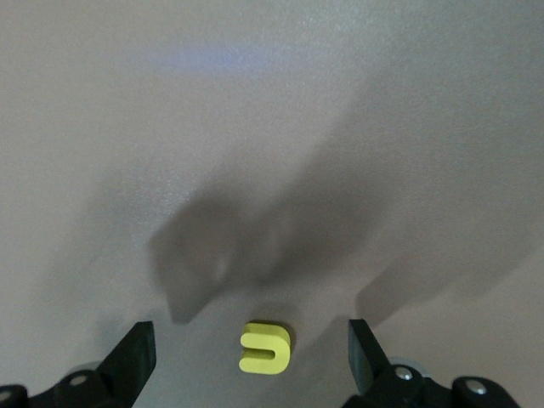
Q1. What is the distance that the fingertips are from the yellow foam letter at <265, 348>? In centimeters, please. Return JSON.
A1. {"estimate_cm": 1.4}

